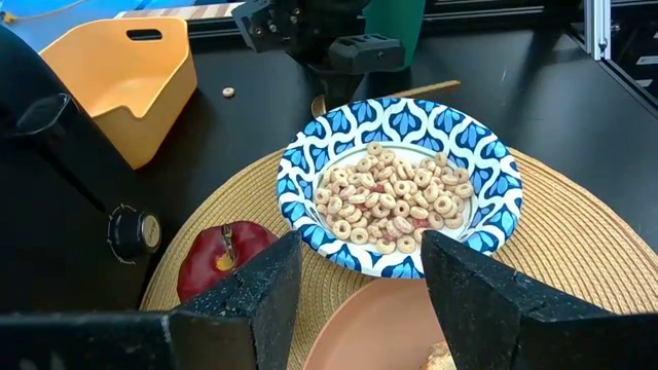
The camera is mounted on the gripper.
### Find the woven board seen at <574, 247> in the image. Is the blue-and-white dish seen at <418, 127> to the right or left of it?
Left

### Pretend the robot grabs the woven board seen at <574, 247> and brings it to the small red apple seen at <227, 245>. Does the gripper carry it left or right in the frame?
Left

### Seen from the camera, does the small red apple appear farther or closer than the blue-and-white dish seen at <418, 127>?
Closer

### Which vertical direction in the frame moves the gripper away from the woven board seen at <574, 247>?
Up

